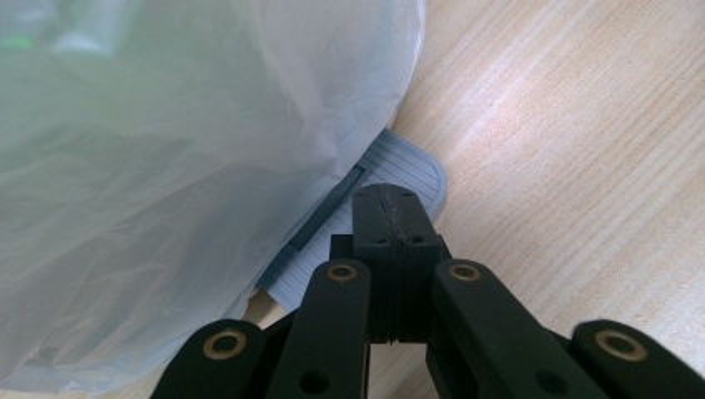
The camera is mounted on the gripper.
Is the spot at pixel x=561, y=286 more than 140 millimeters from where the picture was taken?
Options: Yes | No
No
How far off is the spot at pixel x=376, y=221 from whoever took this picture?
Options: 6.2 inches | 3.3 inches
3.3 inches
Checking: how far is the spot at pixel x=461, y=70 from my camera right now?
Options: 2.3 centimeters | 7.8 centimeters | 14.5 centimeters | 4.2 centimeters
14.5 centimeters
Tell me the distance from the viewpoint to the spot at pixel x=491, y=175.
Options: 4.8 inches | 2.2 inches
4.8 inches
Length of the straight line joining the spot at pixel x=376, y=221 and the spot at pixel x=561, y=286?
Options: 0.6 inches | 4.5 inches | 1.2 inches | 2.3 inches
2.3 inches
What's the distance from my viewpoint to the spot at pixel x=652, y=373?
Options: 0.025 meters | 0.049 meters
0.049 meters
